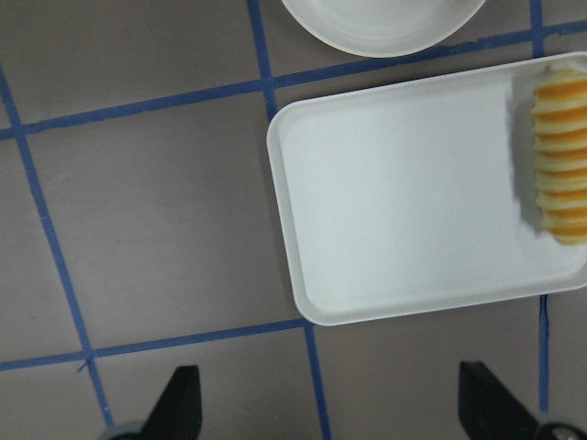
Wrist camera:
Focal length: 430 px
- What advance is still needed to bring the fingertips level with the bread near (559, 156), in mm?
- The bread near (559, 156) is 214 millimetres ahead.
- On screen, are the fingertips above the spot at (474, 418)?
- Yes.
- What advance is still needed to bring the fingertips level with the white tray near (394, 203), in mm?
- The white tray near (394, 203) is 257 millimetres ahead.
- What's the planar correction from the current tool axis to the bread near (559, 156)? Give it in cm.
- Move the gripper 21.2 centimetres to the right and 8.9 centimetres up.
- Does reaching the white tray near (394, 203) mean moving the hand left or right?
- Easy: right.
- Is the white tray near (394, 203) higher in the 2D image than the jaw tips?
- Yes.
